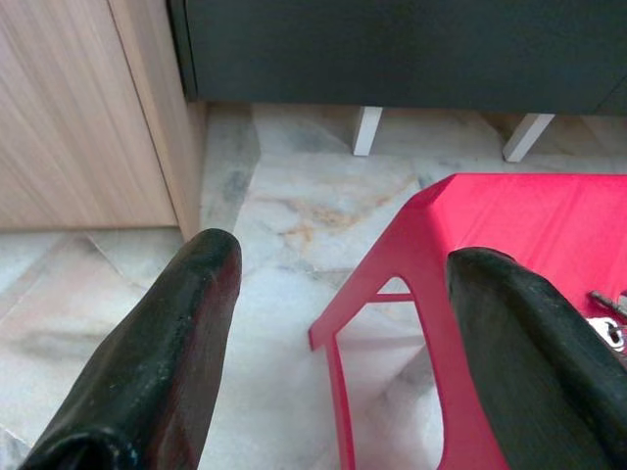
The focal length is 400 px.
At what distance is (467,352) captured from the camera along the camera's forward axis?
93 mm

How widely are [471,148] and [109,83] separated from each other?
0.872m

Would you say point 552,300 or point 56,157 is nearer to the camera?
point 552,300

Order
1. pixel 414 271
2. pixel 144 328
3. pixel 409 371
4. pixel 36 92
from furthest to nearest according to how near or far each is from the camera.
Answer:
pixel 409 371, pixel 36 92, pixel 414 271, pixel 144 328

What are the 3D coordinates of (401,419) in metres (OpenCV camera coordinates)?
(0.134, 0.292, 0.634)

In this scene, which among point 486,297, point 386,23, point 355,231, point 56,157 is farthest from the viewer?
point 355,231

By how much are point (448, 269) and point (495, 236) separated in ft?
0.705

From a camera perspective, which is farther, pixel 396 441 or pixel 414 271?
pixel 396 441

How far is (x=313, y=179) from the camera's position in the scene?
2.950ft

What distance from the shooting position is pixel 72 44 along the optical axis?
1.301 feet

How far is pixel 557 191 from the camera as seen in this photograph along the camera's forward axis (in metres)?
0.332

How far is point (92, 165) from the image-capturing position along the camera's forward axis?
54.0 centimetres

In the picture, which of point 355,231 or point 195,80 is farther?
point 355,231

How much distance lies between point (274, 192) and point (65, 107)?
0.456m

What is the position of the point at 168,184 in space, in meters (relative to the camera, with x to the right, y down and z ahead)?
(-0.220, -0.078, 0.589)

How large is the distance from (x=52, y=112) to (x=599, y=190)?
57.5 centimetres

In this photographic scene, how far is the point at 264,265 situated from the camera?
75.8cm

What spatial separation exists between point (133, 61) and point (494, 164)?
0.875m

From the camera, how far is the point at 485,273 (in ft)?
0.277

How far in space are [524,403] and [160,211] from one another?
0.645 metres

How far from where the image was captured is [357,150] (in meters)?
0.948

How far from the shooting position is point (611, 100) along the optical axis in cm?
76.8

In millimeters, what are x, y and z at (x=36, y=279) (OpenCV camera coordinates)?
(-492, 74, 693)
